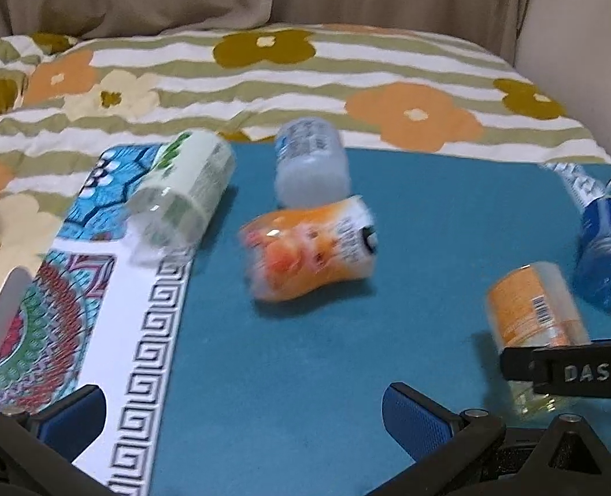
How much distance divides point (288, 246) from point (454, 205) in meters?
0.199

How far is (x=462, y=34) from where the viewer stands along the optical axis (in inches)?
55.01

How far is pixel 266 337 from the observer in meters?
0.285

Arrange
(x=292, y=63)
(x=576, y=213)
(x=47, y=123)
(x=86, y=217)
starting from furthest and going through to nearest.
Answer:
(x=292, y=63)
(x=47, y=123)
(x=576, y=213)
(x=86, y=217)

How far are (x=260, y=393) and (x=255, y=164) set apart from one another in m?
0.235

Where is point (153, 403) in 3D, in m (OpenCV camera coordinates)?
(-0.094, 0.097, 0.244)

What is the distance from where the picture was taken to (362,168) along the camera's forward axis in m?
0.420

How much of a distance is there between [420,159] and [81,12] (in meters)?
1.428

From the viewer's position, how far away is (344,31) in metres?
1.184

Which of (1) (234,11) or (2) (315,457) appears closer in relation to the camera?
(2) (315,457)

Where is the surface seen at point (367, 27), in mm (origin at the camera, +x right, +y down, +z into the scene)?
(217, -709, 1251)

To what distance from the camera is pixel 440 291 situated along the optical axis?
0.319 metres

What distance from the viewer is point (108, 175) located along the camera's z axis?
1.315 feet

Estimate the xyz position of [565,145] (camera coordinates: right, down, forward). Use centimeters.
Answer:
(56.5, -23.1, 78.9)

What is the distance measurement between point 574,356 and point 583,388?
0.62 inches

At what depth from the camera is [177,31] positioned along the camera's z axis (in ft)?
3.987

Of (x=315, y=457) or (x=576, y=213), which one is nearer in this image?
(x=315, y=457)

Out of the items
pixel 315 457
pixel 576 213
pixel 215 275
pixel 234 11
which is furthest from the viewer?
pixel 234 11

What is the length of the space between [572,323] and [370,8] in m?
1.425

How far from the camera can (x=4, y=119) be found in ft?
2.831

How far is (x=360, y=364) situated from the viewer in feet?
0.900

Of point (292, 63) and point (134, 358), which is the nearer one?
point (134, 358)

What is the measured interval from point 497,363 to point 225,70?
3.083 feet
